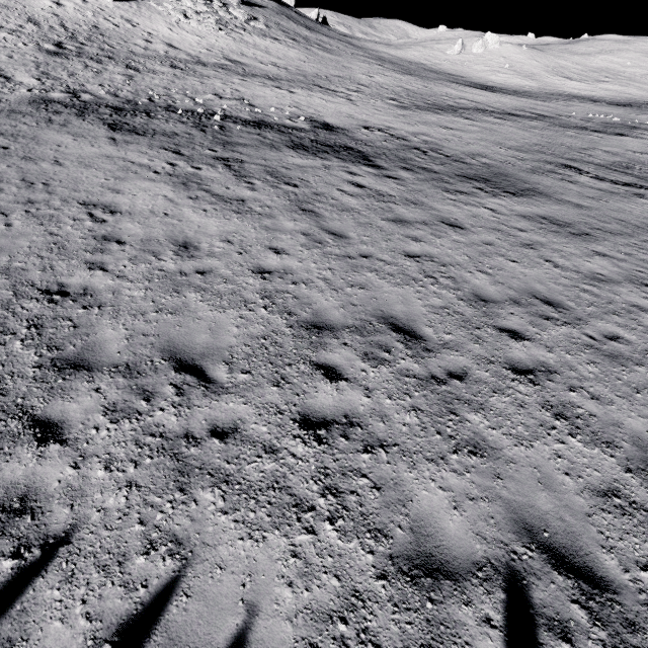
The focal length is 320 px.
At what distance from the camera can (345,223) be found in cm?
997

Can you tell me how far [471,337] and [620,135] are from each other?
3165 centimetres

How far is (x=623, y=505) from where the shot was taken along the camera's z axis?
445cm

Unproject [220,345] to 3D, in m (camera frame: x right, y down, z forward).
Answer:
(-1.87, 0.39, 5.85)

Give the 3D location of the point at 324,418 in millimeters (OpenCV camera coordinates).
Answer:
(8, 1454, 4977)

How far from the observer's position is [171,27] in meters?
34.2

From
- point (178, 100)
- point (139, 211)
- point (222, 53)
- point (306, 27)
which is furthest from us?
point (306, 27)

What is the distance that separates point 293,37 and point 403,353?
54.8m

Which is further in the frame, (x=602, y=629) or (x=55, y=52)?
(x=55, y=52)

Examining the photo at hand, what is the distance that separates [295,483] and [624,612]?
3917 millimetres

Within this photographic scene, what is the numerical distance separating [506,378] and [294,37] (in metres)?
55.6

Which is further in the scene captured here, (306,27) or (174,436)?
(306,27)

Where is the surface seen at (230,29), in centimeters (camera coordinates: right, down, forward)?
(-1119, -3515, 3872)

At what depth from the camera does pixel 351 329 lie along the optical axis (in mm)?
6504

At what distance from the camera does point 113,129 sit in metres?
14.4

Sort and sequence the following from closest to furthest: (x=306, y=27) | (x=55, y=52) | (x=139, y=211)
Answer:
(x=139, y=211) < (x=55, y=52) < (x=306, y=27)

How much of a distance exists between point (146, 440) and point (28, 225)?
7324mm

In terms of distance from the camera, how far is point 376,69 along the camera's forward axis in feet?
129

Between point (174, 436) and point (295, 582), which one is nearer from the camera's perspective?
point (295, 582)

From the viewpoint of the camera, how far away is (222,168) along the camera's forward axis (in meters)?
12.3

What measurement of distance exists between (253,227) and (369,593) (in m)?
8.43

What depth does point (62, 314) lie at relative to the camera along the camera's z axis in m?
6.04

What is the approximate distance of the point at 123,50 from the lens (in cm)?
2719
